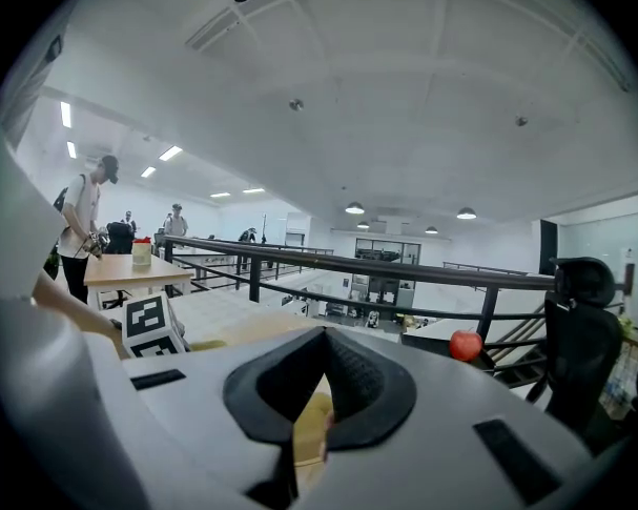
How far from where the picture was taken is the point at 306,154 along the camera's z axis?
3379mm

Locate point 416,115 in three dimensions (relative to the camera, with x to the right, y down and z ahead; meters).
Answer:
(1.668, -2.415, 1.888)

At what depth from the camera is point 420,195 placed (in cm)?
436.0

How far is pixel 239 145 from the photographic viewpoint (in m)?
2.18

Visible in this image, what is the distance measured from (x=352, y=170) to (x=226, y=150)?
3075mm

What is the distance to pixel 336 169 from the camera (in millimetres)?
3944

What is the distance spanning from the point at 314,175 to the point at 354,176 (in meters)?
1.13

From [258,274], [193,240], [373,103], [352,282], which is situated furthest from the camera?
[352,282]

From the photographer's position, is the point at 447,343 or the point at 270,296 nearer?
the point at 447,343

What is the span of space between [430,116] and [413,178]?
2.00 m

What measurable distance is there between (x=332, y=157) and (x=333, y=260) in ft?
11.70

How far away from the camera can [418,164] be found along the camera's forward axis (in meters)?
3.11

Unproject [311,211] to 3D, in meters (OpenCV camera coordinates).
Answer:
(-0.244, -1.397, 5.024)

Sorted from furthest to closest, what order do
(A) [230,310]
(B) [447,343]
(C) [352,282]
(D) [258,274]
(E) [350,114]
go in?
(C) [352,282] → (E) [350,114] → (D) [258,274] → (A) [230,310] → (B) [447,343]

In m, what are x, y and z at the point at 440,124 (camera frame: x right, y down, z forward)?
(2.186, -2.354, 1.885)

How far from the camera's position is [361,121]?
2314mm

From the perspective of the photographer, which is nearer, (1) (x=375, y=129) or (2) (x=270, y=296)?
(1) (x=375, y=129)

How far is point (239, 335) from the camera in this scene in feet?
1.46

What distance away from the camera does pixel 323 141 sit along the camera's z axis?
294.5cm

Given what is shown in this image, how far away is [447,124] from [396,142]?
1.07 meters

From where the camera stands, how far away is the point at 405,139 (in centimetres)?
250.0

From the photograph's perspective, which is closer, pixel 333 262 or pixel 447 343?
pixel 447 343

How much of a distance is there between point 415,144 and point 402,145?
29.2 centimetres
